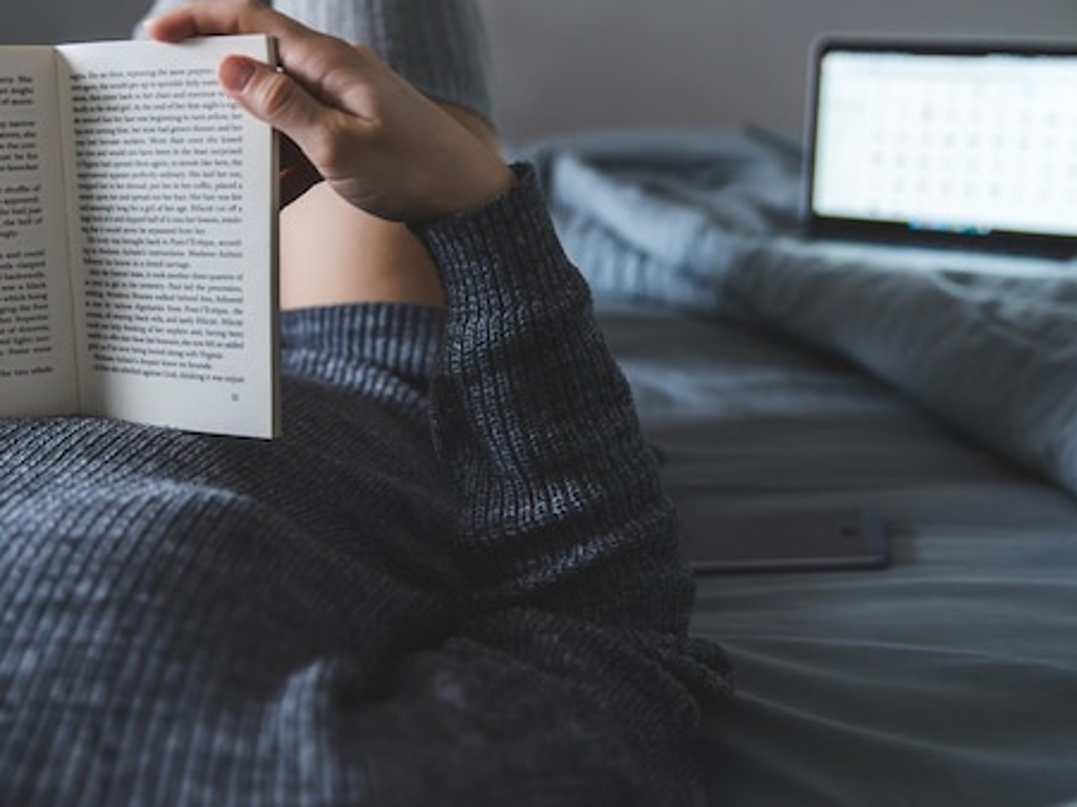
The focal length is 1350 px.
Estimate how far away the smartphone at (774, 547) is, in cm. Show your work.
Edges: (682, 545), (890, 538)
Physical span across the view ≈ 13.3 cm
Span in pixels = √((890 − 682)² + (545 − 538)²) = 208 px
Distance from the camera = focal length × physical span ÷ span in pixels = 1350 × 13.3 ÷ 208 = 86.3 cm
